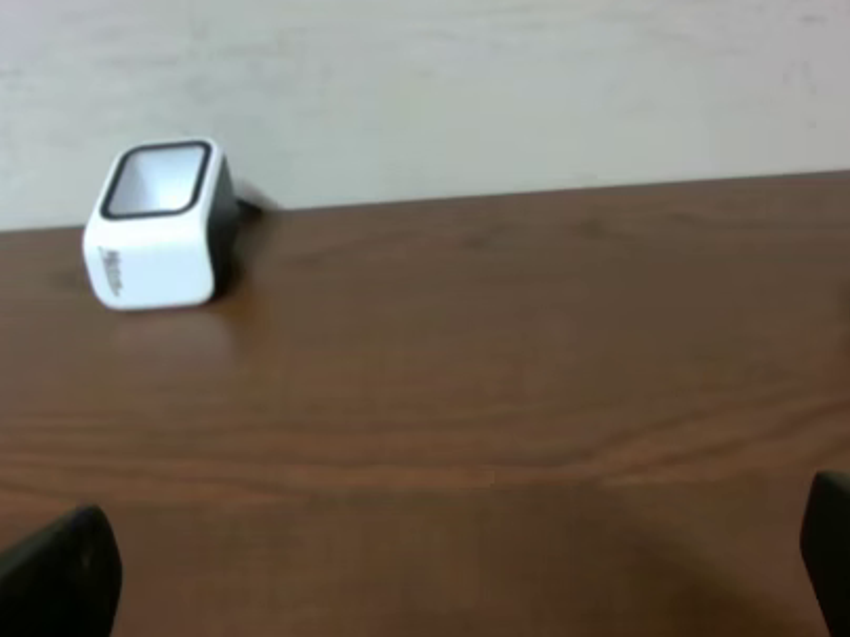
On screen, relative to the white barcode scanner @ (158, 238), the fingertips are lower.
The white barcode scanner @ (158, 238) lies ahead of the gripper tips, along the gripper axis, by 36.2 centimetres.
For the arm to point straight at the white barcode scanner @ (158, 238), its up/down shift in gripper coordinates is 8.0 centimetres down.
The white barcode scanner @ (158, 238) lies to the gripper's left.
